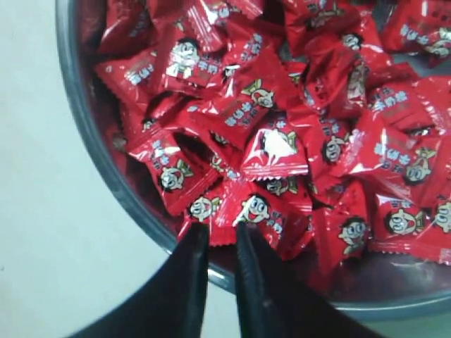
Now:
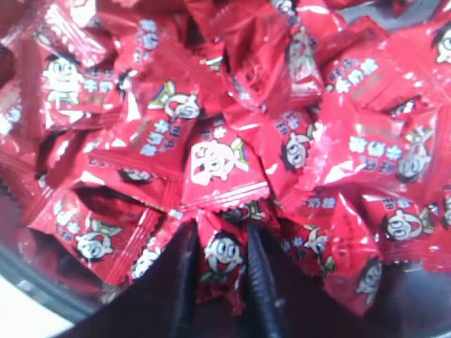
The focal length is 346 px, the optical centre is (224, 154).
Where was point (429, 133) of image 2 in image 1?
[433, 153]
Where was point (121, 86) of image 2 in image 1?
[226, 73]
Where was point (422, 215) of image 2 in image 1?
[417, 216]
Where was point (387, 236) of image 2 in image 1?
[388, 229]
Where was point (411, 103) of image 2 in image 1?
[426, 130]
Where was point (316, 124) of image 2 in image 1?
[354, 130]
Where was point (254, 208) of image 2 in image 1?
[292, 182]
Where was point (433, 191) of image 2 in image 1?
[429, 197]
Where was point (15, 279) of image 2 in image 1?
[114, 187]
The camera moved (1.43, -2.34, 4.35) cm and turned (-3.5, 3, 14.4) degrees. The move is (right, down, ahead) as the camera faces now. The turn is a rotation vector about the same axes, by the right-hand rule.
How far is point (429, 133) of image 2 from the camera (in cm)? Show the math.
Same point in image 1: (433, 153)
Lens distortion: small
Corrected for the turn = (433, 153) rotated by (3.5, -3, -14.4) degrees = (401, 84)
Disparity in y = 84 - 133 = -49 px
Pixels from centre = 84 - 154 = -70 px
Depth = (focal length * move down - pixels from centre * move ahead) / disparity = (346 * (-2.34) - (-70) * 4.35) / (-49) = (-809.64 - (-304.5)) / (-49) = -505.14 / (-49) = 10.3 cm
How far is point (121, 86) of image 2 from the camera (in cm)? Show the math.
Same point in image 1: (226, 73)
Lens distortion: small
Corrected for the turn = (226, 73) rotated by (3.5, -3, -14.4) degrees = (185, 55)
Disparity in x = 185 - 121 = 64 px
Pixels from centre = 185 - 224 = -39 px
Depth = (focal length * move right - pixels from centre * move ahead) / disparity = (346 * 1.43 - (-39) * 4.35) / 64 = (494.78 - (-169.65)) / 64 = 664.43 / 64 = 10.4 cm
